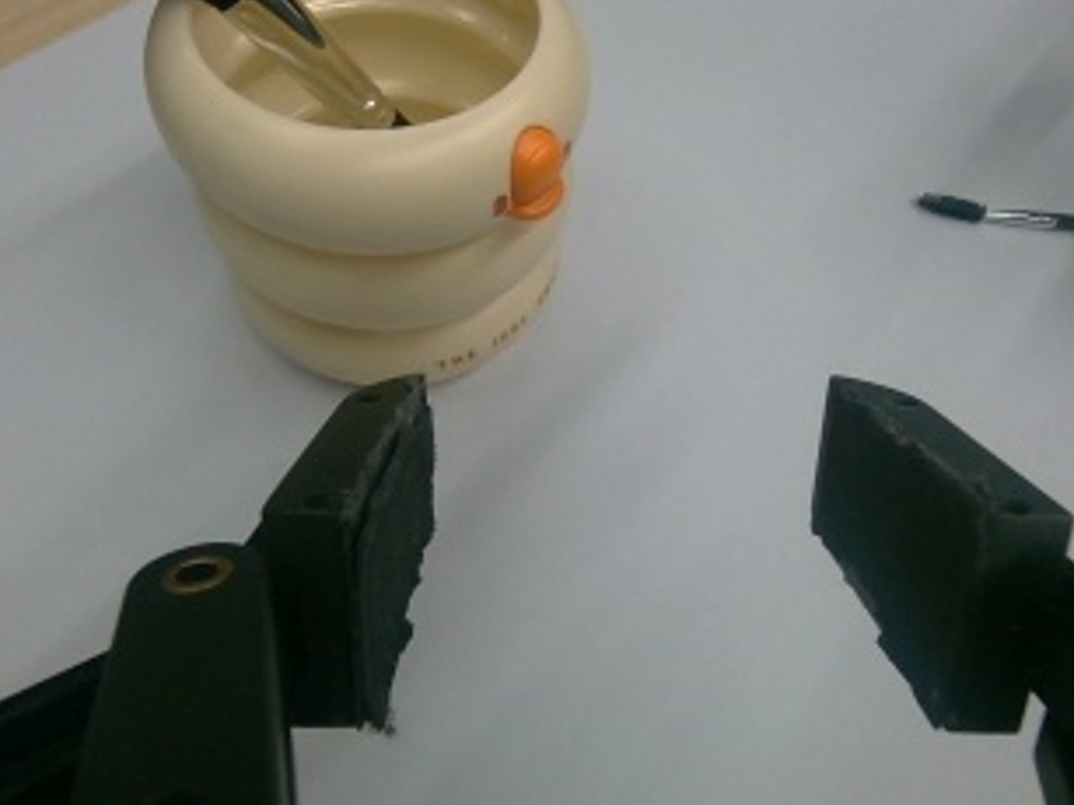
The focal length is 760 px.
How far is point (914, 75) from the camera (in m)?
0.34
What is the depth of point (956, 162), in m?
0.31
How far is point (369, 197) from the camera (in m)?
0.16
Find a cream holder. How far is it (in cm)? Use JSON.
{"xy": [376, 176], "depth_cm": 15.4}
